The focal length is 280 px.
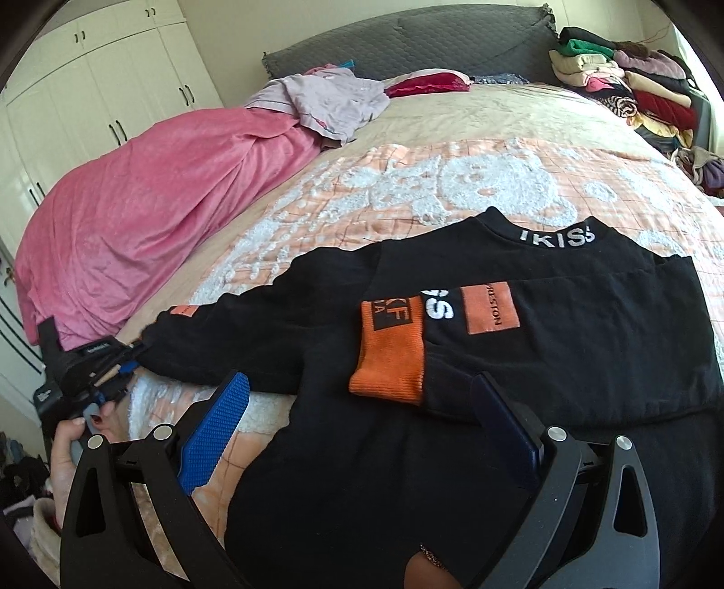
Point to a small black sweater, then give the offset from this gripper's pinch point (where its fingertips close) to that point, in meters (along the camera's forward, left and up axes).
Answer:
(566, 317), offset (0.044, -0.160, 0.020)

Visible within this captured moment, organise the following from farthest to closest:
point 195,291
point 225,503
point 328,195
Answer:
point 328,195
point 195,291
point 225,503

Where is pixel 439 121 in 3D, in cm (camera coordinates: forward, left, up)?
(65.8, -22.9, 50.3)

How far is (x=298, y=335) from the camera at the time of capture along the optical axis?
0.728 feet

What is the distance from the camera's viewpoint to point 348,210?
399 mm

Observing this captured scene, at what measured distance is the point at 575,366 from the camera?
148mm

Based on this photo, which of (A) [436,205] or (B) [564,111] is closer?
(A) [436,205]

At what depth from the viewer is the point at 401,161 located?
0.473 metres

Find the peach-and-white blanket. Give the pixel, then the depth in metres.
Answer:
(430, 181), 0.388 metres

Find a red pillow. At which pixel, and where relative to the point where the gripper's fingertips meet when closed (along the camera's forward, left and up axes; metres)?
(426, 84), offset (0.951, -0.337, 1.116)

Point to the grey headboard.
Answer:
(407,45)

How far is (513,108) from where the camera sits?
64.4 cm

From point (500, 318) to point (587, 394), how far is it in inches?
3.58

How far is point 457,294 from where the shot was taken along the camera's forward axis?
21.5 cm

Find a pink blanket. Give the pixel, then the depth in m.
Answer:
(150, 218), 0.393 m

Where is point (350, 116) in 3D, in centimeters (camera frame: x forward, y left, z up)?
(74.2, 3.0, 56.6)

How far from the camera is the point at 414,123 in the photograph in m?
0.695

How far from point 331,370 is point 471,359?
9.9 centimetres

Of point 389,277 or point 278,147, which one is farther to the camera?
point 278,147

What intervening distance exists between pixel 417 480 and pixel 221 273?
0.370 meters

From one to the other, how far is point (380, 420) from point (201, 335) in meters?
0.231

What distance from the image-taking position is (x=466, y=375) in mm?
161
